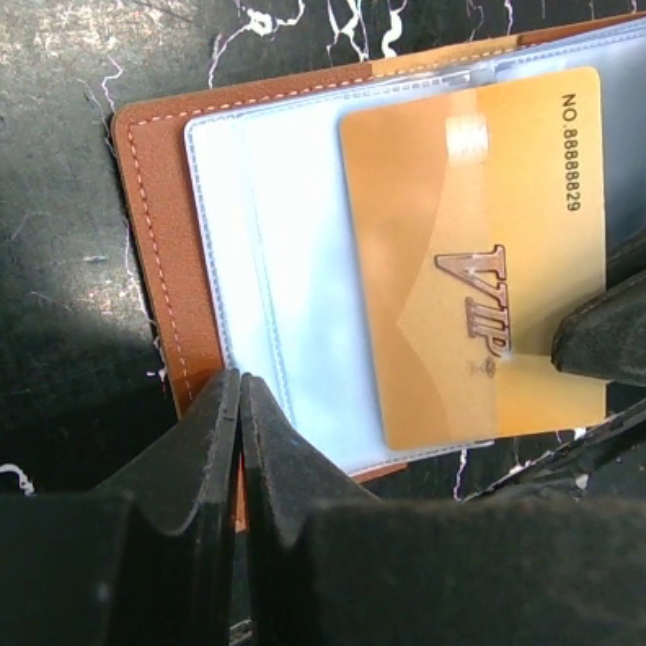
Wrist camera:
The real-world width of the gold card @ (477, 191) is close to 5 cm.
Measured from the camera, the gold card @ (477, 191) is 14 cm away.
